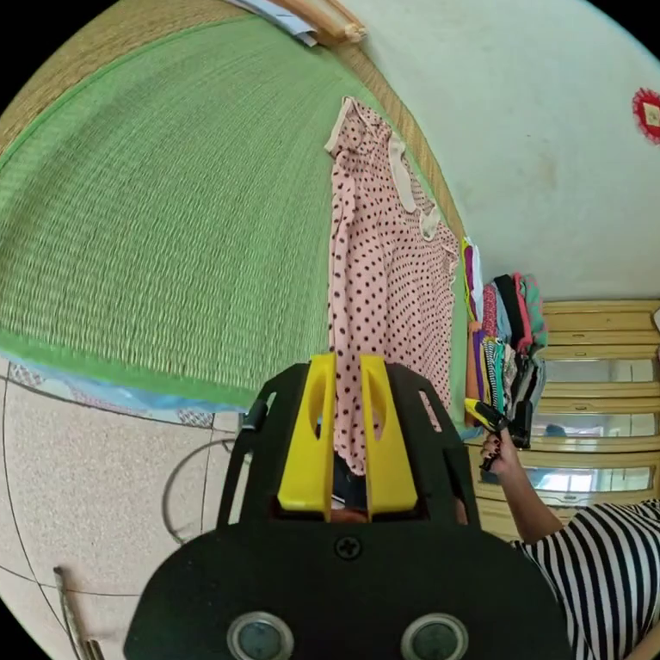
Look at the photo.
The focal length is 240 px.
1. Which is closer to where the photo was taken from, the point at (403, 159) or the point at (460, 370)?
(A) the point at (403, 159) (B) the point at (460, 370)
A
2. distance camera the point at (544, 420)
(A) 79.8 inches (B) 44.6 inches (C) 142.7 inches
B
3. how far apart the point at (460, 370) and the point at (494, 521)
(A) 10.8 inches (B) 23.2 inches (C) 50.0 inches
C
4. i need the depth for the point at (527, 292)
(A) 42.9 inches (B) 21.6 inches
A
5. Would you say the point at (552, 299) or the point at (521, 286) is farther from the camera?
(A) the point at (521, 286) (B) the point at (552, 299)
B
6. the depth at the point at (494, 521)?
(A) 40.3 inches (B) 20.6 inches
A
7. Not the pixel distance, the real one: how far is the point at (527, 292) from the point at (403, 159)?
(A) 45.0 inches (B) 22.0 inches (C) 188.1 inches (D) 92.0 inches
A
